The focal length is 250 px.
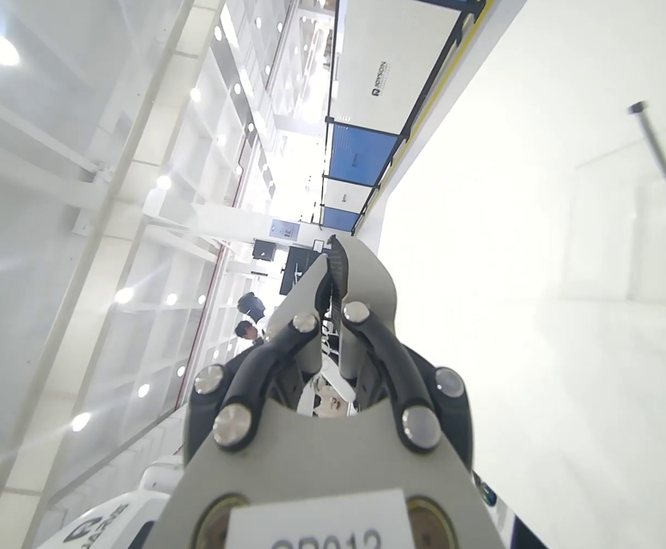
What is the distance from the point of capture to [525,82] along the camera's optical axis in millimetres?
263

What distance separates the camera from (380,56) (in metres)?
1.709

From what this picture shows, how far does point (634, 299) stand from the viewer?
5.68 inches

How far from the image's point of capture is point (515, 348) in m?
0.236

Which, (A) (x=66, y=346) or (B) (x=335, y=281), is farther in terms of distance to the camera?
(A) (x=66, y=346)

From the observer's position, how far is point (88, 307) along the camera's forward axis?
10.128 feet

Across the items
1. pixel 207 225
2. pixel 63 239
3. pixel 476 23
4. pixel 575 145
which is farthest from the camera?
pixel 207 225

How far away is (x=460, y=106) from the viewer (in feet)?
1.372

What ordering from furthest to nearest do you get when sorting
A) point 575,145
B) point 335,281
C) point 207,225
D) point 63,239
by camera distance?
point 207,225, point 63,239, point 575,145, point 335,281

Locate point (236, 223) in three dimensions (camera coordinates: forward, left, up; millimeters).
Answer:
(3973, 1540, 852)

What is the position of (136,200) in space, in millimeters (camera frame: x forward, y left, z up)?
(3097, 2408, 937)

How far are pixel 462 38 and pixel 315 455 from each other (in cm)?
237.5

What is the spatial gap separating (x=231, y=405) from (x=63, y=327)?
4240 millimetres

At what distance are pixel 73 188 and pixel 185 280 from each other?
2056 mm

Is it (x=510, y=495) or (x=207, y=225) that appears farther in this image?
(x=207, y=225)

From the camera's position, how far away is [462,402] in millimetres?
67

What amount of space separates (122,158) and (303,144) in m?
3.227

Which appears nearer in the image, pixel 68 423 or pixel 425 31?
pixel 425 31

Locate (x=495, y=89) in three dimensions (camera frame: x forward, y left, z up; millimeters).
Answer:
(320, -242, 275)

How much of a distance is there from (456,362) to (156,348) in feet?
17.233

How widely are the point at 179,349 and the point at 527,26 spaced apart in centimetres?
588.6

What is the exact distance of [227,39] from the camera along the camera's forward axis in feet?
11.566

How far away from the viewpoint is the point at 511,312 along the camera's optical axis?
246mm
